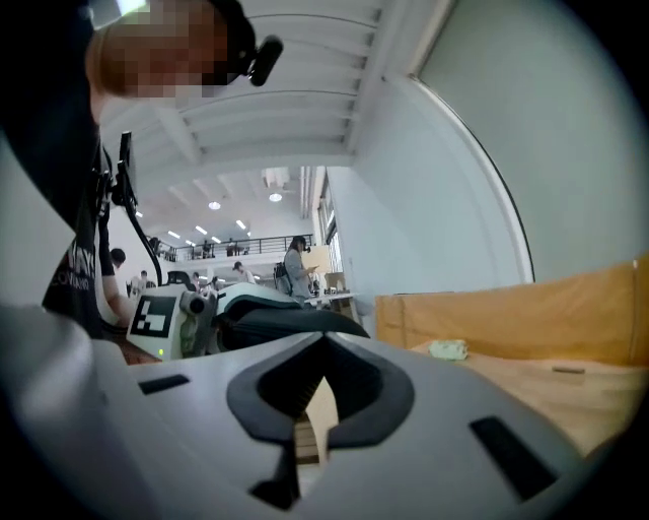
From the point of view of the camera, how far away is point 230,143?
60.79 inches

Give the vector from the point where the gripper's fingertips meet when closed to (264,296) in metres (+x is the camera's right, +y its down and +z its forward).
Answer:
(-0.070, -0.001, 0.079)

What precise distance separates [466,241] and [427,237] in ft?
0.913

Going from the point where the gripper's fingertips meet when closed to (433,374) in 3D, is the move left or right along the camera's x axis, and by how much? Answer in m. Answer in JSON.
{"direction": "right", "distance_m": 0.056}

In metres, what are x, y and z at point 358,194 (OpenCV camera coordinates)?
(0.442, -0.787, 1.865)

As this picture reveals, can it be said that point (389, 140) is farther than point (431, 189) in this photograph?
Yes

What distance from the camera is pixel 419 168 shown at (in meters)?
0.834

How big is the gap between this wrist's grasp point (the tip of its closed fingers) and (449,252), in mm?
904

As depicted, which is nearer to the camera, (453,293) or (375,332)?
(453,293)

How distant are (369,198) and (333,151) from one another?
84.8 centimetres

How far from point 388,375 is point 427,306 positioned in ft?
3.194

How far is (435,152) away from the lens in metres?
0.673

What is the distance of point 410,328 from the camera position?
2.974 feet

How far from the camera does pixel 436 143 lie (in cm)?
64.5

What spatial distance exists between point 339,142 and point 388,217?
1.374 metres

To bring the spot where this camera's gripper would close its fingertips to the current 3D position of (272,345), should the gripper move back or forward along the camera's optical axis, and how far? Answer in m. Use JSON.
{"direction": "back", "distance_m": 0.024}

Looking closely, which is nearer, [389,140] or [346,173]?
[389,140]

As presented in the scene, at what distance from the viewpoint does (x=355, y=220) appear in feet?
6.630

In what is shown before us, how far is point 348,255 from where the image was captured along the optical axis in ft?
7.589

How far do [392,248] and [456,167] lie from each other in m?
0.777

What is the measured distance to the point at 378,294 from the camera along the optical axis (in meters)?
1.457

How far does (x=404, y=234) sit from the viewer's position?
3.544ft

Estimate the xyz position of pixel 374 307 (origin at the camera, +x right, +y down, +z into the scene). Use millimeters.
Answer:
(529, 537, 1512)

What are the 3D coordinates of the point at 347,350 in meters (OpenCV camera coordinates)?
(0.014, 0.056, 0.081)

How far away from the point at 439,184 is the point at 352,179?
148.6 centimetres

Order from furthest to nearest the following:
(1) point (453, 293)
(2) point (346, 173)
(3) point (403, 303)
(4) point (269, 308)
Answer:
1. (2) point (346, 173)
2. (3) point (403, 303)
3. (1) point (453, 293)
4. (4) point (269, 308)

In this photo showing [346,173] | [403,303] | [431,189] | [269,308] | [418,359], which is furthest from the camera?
[346,173]
